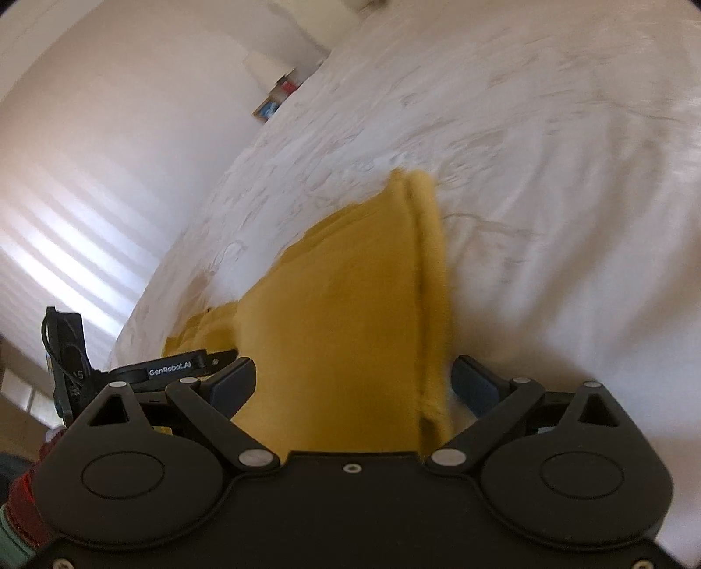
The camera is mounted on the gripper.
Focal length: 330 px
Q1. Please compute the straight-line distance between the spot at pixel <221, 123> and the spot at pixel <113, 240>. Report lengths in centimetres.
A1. About 77 centimetres apart.

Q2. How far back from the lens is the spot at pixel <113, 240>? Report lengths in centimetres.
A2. It's roughly 118 centimetres from the lens.

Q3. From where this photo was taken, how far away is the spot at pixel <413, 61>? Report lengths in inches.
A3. I'd say 15 inches.

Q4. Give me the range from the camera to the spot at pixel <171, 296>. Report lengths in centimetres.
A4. I'd estimate 59 centimetres.

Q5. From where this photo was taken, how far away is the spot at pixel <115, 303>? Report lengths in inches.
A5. It's 48 inches away.

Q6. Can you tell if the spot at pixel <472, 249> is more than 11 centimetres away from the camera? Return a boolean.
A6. true

